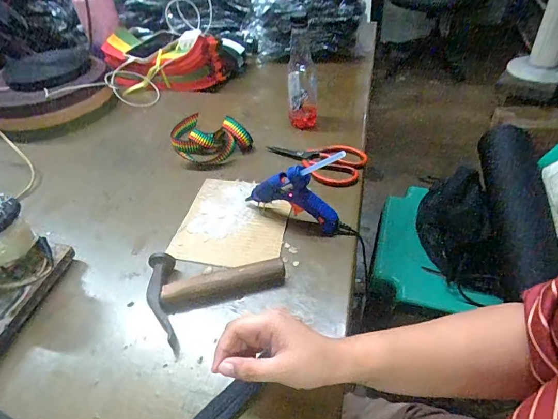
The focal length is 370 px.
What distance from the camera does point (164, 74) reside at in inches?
33.12

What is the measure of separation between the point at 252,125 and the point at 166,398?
58.2 centimetres

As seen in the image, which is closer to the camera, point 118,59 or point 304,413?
point 304,413

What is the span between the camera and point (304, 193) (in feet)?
1.650

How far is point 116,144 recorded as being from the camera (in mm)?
738

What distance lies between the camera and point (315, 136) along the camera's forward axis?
742 mm

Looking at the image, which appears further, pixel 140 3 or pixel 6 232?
pixel 140 3

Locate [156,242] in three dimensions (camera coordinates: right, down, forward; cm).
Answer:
(-17.5, 4.7, 53.6)

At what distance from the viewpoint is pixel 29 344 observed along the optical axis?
0.422 metres

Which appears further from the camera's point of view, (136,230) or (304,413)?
(136,230)

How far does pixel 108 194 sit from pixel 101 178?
56 mm

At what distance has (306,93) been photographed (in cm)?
67.3

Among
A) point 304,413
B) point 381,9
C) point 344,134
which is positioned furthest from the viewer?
point 381,9

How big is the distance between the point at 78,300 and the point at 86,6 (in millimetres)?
666

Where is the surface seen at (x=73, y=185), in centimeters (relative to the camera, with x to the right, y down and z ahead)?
(-34.8, -4.0, 63.3)

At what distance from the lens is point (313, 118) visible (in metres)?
0.733

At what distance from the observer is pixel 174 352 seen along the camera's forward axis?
16.30 inches

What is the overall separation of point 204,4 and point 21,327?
777 millimetres

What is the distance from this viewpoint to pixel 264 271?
1.519 ft

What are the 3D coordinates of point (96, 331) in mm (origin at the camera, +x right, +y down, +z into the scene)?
(-217, 145, 446)

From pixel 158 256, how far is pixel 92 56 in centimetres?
61.0

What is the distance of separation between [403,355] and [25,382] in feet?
1.273

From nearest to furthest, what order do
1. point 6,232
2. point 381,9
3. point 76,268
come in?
1. point 6,232
2. point 76,268
3. point 381,9
